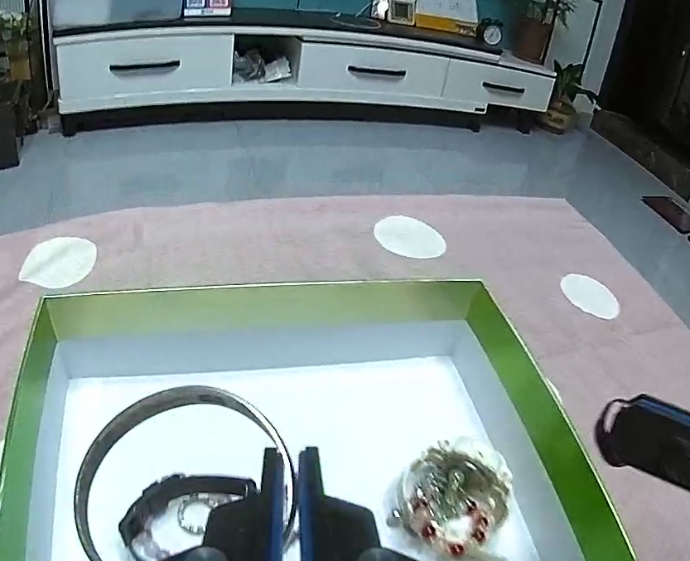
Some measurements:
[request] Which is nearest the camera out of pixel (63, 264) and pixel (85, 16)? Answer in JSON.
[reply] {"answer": "pixel (63, 264)"}
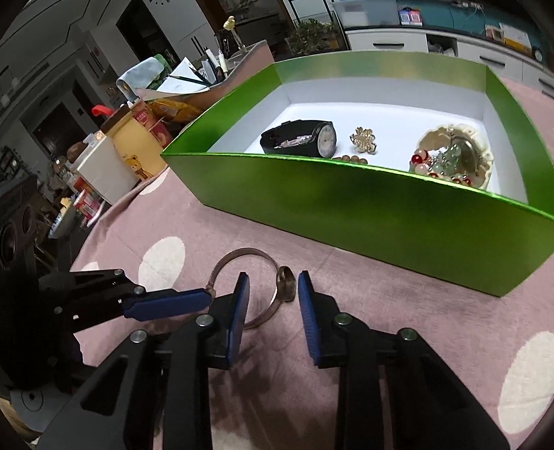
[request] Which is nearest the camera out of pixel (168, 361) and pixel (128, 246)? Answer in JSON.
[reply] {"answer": "pixel (168, 361)"}
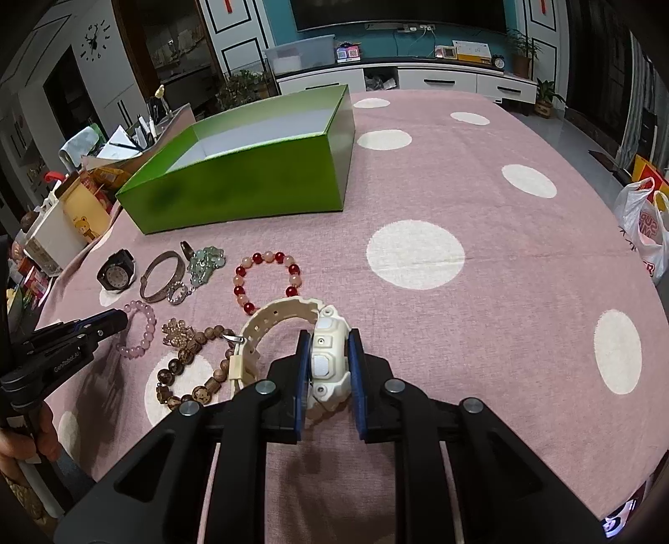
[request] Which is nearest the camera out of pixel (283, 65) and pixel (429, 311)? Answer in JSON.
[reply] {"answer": "pixel (429, 311)"}
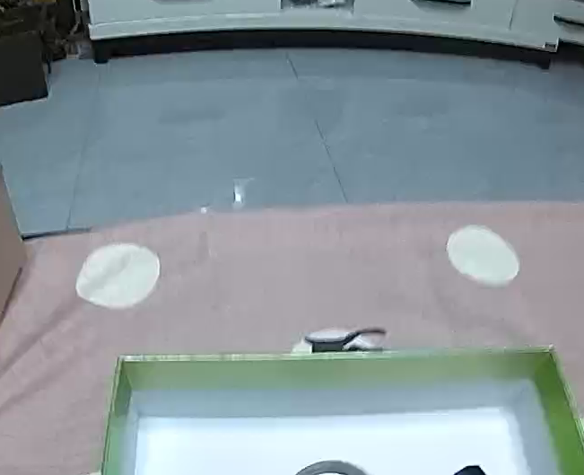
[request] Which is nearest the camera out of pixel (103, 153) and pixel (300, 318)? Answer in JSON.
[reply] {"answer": "pixel (300, 318)"}
